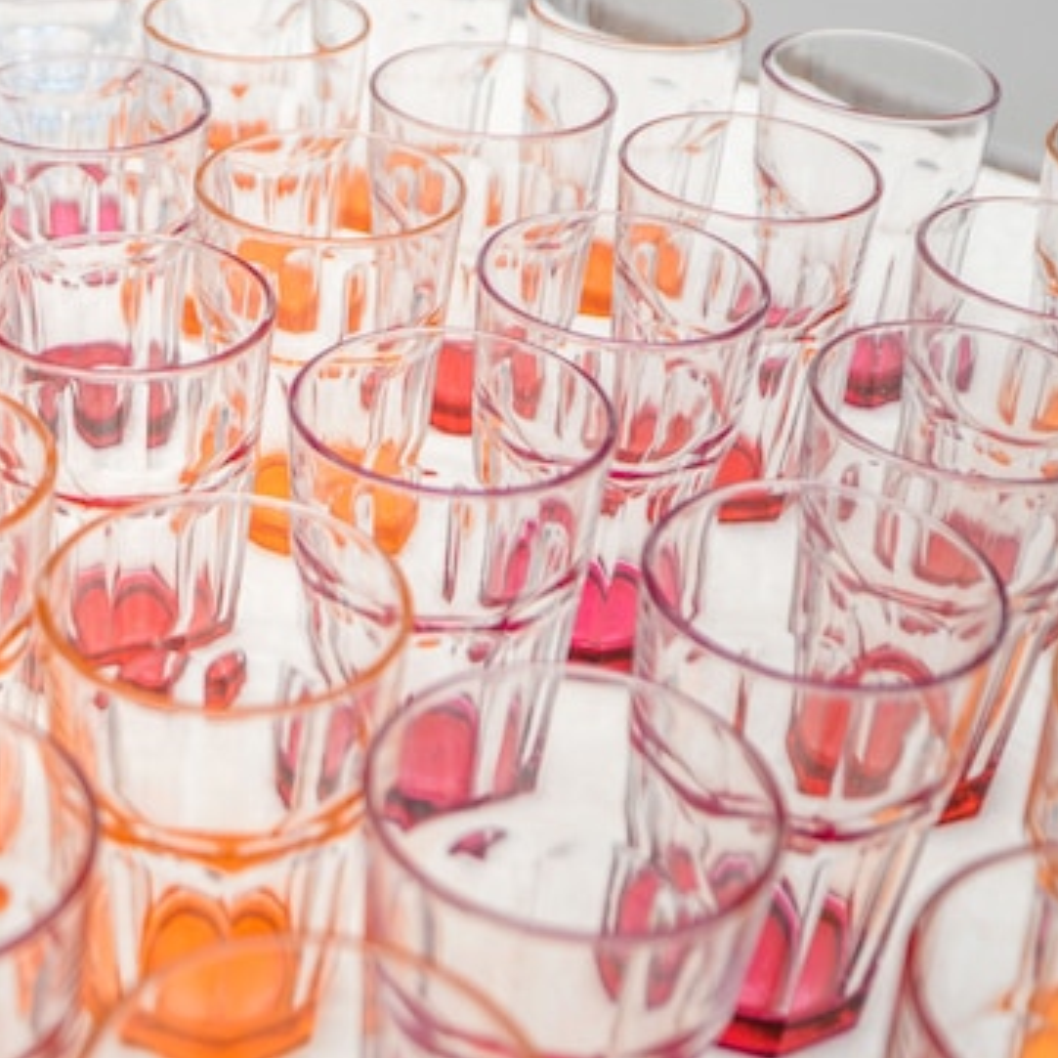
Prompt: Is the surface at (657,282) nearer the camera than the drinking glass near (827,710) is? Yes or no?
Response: No.

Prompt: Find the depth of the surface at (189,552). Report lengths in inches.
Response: I'd say 29.9 inches.

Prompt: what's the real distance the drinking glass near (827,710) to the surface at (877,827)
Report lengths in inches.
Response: Straight line: 1.4 inches.

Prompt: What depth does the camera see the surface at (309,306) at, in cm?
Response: The depth is 87.2 centimeters.

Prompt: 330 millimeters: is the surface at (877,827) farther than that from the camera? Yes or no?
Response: Yes.

